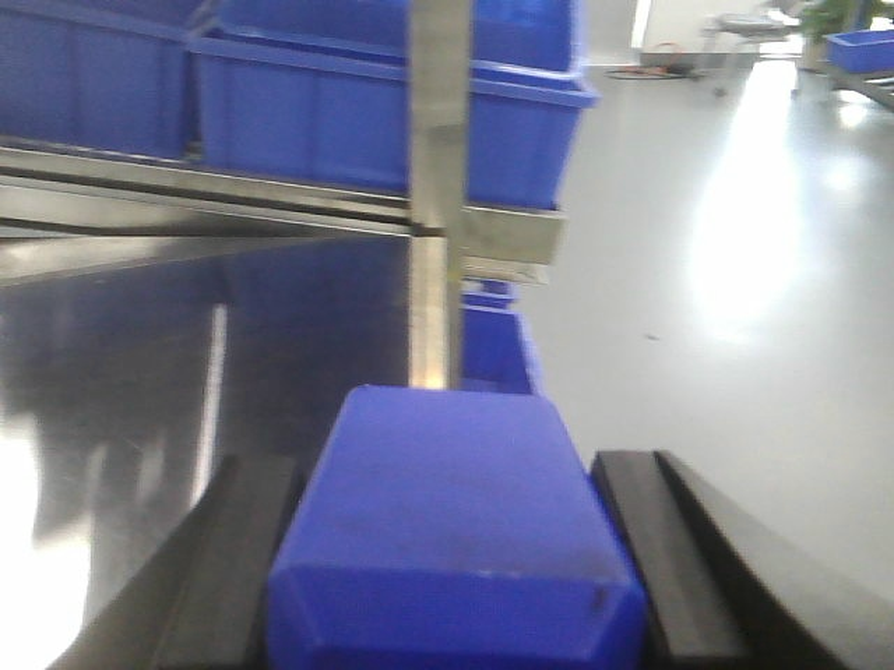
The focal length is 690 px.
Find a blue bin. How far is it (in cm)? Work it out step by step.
Position in the image: (451, 543)
Edges: (291, 528), (612, 528)
Apparent size = 612 − 291 = 321 px
Physical size ≈ 3.8 cm
Distance = focal length × physical size ÷ apparent size = 690 × 3.8 ÷ 321 = 8.2 cm
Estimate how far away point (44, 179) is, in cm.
78.9
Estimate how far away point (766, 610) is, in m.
0.07
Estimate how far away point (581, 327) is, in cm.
221.0
